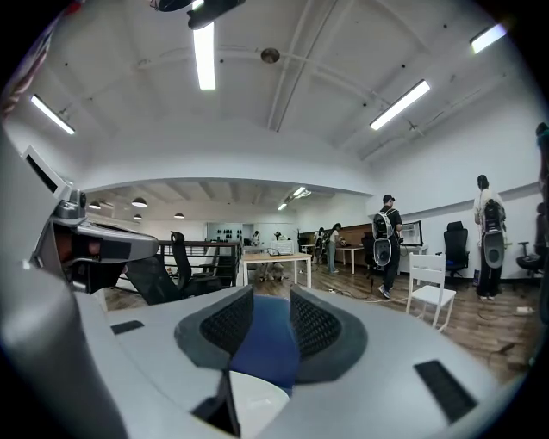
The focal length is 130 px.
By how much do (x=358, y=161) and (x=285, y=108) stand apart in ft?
7.456

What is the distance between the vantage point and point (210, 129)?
2.096 m

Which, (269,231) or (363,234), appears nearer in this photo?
(363,234)

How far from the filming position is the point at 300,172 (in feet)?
7.894

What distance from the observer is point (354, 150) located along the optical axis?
2.815m

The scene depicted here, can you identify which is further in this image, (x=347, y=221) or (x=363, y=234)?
(x=347, y=221)

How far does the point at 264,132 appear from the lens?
92.30 inches

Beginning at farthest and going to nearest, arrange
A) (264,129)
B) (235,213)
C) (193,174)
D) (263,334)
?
(235,213) > (264,129) > (193,174) > (263,334)

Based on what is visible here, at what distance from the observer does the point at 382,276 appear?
7.698 ft

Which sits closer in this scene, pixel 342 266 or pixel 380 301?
pixel 380 301

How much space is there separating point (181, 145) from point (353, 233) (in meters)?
5.007

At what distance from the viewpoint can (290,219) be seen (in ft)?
17.832

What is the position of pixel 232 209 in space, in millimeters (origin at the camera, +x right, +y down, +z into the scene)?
(-1749, -413, 5221)

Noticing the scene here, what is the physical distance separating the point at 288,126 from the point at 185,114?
2117mm

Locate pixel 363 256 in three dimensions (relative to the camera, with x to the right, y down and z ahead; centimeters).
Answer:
(272.6, 111.7, 345.7)

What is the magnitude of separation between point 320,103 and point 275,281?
380.9cm

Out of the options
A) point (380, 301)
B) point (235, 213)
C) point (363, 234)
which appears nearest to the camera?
point (380, 301)

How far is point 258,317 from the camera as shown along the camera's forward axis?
414mm

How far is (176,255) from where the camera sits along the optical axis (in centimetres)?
131.3

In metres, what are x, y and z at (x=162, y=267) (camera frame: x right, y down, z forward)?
(-1.016, 0.431, 0.917)

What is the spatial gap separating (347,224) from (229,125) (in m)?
4.342

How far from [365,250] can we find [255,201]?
4188mm

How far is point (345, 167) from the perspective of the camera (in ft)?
8.955
